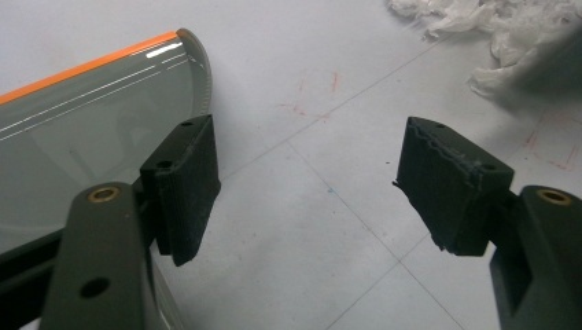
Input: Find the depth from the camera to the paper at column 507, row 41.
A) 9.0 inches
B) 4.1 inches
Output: A
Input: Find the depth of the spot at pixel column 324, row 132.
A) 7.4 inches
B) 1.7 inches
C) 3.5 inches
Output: A
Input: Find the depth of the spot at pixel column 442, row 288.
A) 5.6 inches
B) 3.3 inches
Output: A
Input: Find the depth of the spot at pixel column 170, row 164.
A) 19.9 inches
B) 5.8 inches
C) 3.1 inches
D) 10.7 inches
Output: C
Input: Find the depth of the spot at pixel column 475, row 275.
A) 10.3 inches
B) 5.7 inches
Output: B
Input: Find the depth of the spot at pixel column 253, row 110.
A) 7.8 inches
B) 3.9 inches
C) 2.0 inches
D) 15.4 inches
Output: A
